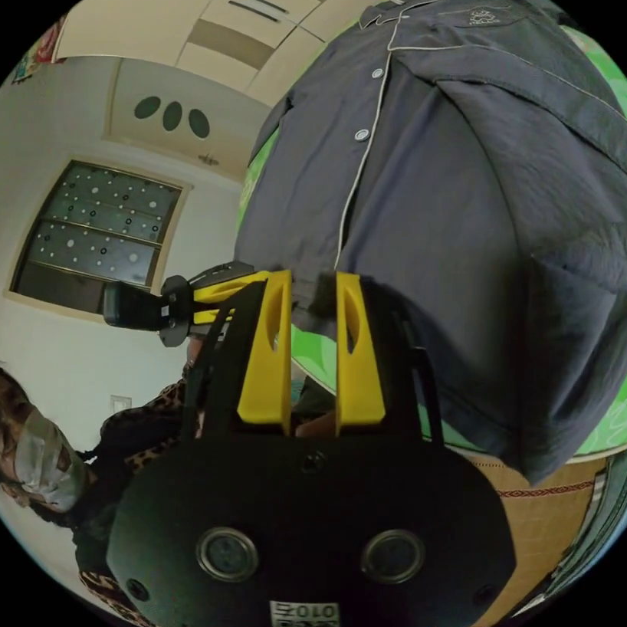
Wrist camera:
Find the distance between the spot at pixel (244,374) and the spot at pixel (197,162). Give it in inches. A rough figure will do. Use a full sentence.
In the real scene, the spot at pixel (244,374) and the spot at pixel (197,162) are separated by 109 inches, point to point.

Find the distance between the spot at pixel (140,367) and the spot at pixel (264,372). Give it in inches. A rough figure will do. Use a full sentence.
In the real scene, the spot at pixel (140,367) and the spot at pixel (264,372) are separated by 81 inches, point to point.

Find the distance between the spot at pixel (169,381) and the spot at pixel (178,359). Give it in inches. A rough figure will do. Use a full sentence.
In the real scene, the spot at pixel (169,381) and the spot at pixel (178,359) are separated by 8 inches, point to point.

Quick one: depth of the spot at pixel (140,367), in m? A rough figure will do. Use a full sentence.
From the lens, the spot at pixel (140,367) is about 1.45 metres away.

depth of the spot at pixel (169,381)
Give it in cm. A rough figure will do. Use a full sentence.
Looking through the camera, the spot at pixel (169,381) is about 157 centimetres away.

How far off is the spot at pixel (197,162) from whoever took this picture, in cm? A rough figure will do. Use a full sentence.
The depth of the spot at pixel (197,162) is 185 centimetres.

